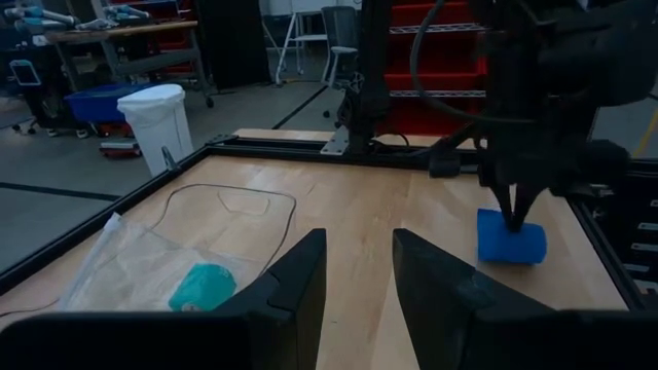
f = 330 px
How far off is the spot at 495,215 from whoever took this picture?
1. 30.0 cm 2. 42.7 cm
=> 2
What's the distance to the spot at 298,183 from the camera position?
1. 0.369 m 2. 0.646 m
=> 2
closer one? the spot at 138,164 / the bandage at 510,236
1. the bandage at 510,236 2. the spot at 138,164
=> 1
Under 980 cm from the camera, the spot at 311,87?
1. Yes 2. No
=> 1
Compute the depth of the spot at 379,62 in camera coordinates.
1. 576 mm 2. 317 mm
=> 1
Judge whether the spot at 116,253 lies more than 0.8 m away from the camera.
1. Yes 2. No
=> 2
